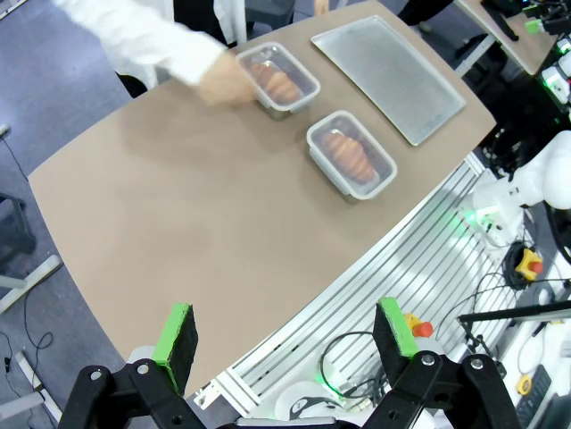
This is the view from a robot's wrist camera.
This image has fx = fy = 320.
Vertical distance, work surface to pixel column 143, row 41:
18 centimetres
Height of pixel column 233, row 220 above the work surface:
0 centimetres
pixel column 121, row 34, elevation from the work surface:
19 centimetres
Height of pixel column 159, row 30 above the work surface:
19 centimetres
